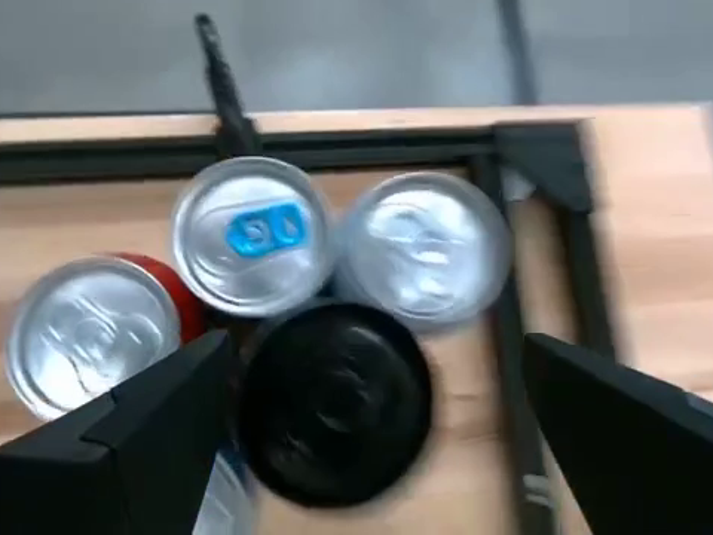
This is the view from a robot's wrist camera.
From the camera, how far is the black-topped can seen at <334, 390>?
5.0 in, roughly.
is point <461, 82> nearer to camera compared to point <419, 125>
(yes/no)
No
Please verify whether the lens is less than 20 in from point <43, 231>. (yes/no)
Yes
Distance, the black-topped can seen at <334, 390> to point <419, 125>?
It comes to 8.7 in.
